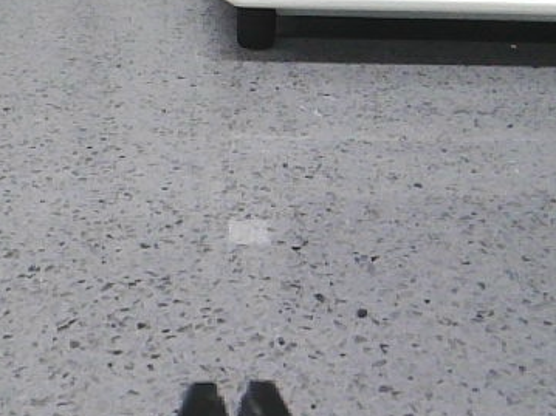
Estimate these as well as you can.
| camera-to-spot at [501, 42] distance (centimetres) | 36.8 |
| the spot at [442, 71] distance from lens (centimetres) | 33.8 |
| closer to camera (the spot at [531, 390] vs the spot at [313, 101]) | spot at [531, 390] |
